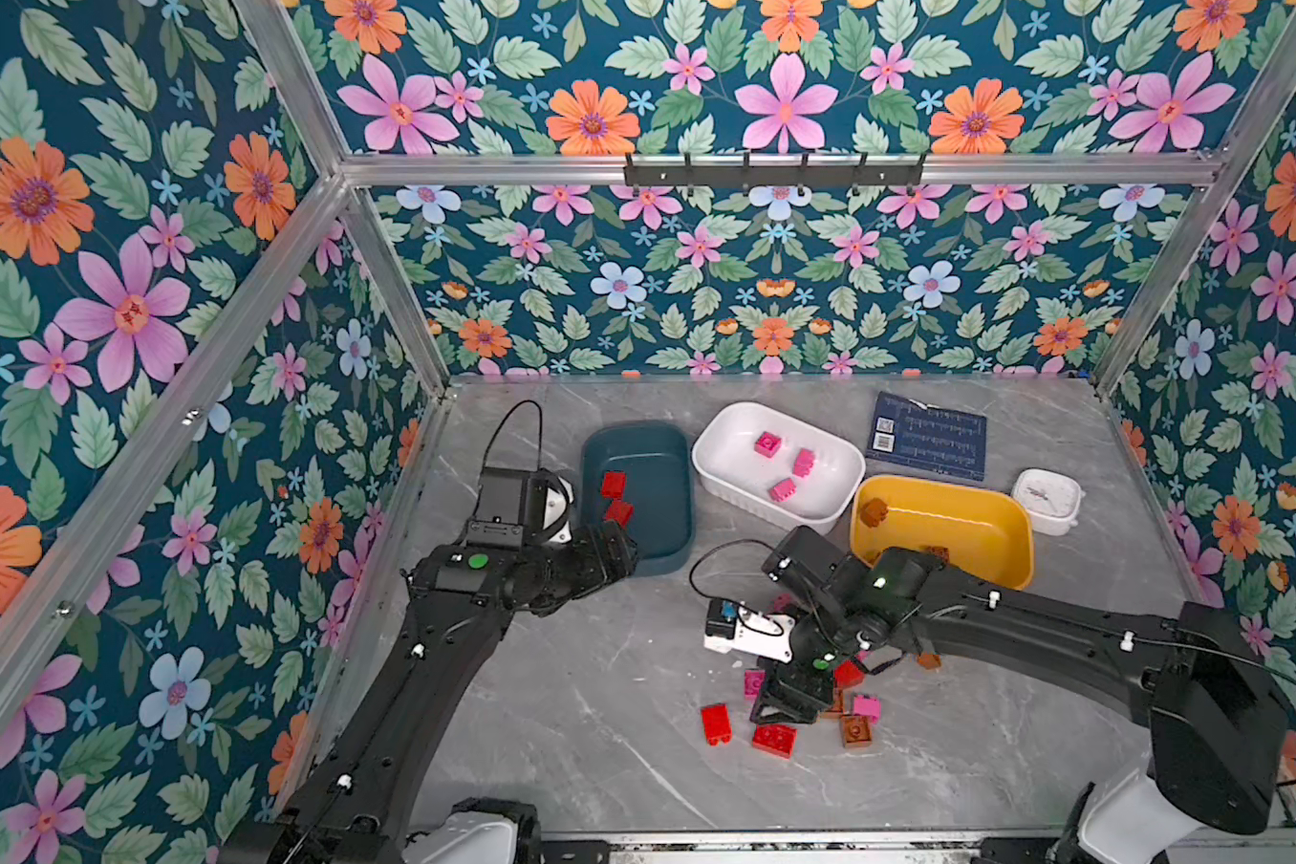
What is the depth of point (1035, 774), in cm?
82.3
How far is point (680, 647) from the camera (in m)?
0.92
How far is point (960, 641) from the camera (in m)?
0.55
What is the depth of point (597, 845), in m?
0.79
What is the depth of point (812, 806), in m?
0.80
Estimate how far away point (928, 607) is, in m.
0.56
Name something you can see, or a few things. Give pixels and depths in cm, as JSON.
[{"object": "red lego brick upright", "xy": [716, 719], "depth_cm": 85.4}, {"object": "small white round dish", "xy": [1052, 500], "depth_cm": 102.4}]
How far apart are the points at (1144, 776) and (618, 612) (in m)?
0.63
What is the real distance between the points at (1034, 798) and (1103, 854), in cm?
18.4
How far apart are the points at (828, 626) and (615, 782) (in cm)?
35.5
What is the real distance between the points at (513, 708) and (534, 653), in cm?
7.4
